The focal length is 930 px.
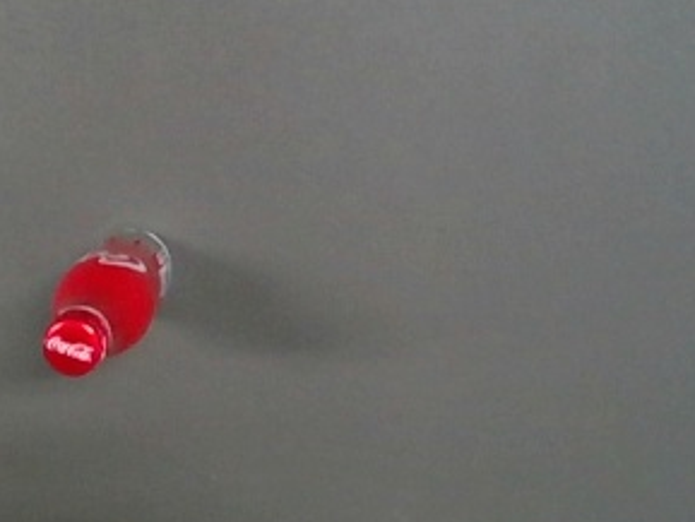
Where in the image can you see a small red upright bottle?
[102, 309]

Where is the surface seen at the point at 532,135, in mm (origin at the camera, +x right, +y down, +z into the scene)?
(114, -79, 597)

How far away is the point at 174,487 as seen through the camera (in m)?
0.612

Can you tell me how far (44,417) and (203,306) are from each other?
130 mm

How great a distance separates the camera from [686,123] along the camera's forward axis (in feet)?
1.990

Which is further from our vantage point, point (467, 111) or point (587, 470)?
point (587, 470)

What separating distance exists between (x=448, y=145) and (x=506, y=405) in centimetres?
17.6

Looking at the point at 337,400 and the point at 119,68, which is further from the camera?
the point at 337,400

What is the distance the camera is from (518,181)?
1.973ft

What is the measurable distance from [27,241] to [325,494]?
0.846ft

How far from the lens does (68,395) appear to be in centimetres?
59.4

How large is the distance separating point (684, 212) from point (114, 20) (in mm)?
380

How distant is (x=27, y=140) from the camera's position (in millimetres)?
564

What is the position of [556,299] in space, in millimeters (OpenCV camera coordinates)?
(133, 25, 618)

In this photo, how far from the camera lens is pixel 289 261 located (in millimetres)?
595

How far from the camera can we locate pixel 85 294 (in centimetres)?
44.2

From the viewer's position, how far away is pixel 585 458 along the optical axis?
64.1 centimetres
